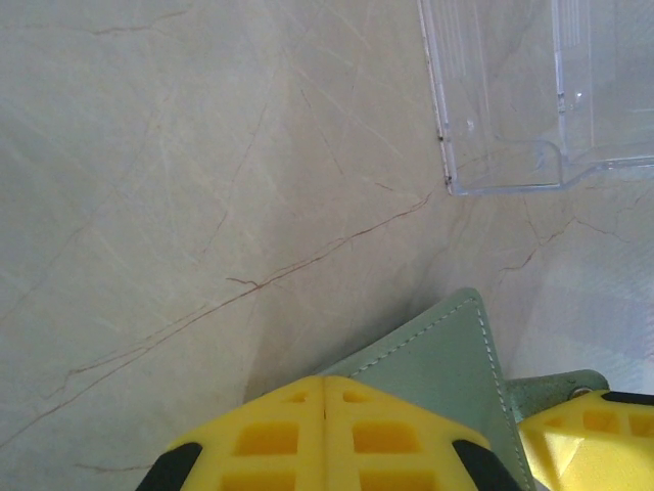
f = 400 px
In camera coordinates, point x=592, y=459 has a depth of 0.130 m.
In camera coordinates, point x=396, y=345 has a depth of 0.100 m.
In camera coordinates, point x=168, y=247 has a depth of 0.076 m.
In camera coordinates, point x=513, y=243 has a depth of 0.156 m.
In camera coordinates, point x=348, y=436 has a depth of 0.065 m.
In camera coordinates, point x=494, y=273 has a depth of 0.150 m.
